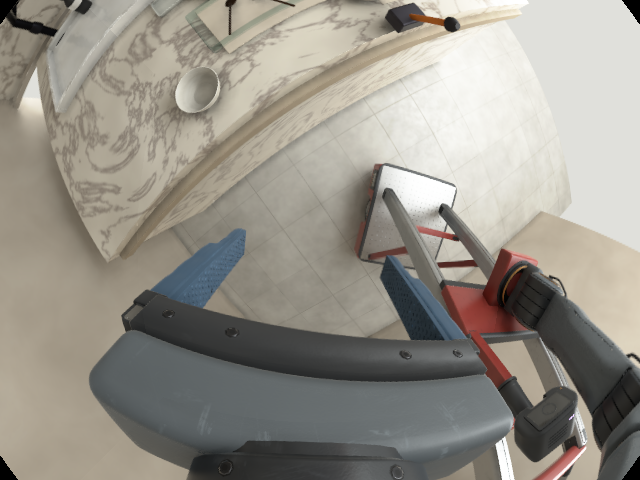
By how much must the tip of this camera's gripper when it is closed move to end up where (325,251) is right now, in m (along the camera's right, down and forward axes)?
(0.041, 0.064, 1.351)

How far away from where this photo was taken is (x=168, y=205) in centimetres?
60.2

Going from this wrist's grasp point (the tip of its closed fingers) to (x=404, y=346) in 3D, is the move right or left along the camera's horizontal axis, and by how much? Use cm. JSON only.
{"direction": "right", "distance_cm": 3.5}

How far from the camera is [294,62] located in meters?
0.44

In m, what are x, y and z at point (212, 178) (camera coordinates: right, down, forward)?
(-0.433, -0.248, 0.845)

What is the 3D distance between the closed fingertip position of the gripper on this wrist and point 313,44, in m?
0.53

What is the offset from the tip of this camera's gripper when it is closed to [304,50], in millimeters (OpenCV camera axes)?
(-33, -470, 221)

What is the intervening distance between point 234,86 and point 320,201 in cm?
102.8

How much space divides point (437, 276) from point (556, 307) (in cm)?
36.8

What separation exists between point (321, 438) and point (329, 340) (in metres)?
0.04

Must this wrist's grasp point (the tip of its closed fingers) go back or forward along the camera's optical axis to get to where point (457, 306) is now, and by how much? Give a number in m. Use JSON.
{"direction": "forward", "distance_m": 0.285}

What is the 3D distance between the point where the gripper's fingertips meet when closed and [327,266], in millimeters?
1398

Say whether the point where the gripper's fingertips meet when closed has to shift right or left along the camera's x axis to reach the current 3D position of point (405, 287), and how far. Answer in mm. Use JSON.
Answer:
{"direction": "right", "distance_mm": 65}

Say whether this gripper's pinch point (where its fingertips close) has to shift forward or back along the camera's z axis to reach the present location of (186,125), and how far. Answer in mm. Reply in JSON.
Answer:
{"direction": "forward", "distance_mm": 270}

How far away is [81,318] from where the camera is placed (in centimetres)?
56.8

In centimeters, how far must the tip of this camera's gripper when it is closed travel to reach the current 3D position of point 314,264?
138.9

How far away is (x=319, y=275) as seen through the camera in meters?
1.62

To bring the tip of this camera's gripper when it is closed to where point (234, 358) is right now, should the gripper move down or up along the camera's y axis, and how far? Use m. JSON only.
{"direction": "down", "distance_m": 0.020}

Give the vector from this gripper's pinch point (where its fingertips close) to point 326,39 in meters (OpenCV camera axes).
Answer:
(0.020, -0.503, 0.211)

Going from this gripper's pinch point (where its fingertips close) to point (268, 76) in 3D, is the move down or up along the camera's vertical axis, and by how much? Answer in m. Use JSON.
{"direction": "up", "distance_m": 0.403}
